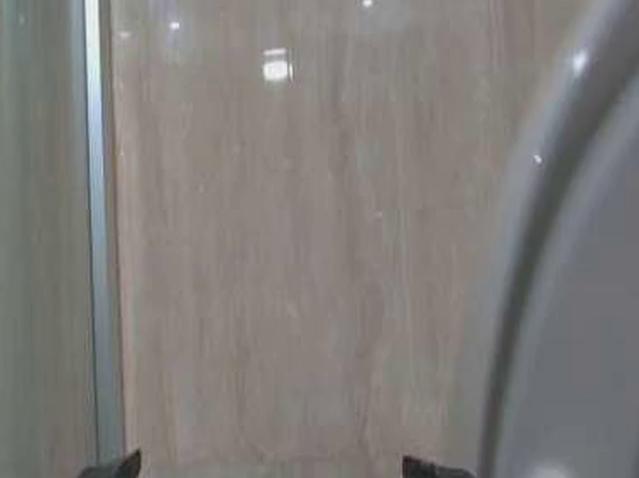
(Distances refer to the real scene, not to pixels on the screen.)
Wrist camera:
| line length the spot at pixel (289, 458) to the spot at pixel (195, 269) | 0.25 m |
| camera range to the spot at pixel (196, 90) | 0.86 m |
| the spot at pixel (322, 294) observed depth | 0.81 m |
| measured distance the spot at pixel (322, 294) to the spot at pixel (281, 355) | 0.09 m |
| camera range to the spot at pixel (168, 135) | 0.85 m |
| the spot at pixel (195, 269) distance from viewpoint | 0.82 m |
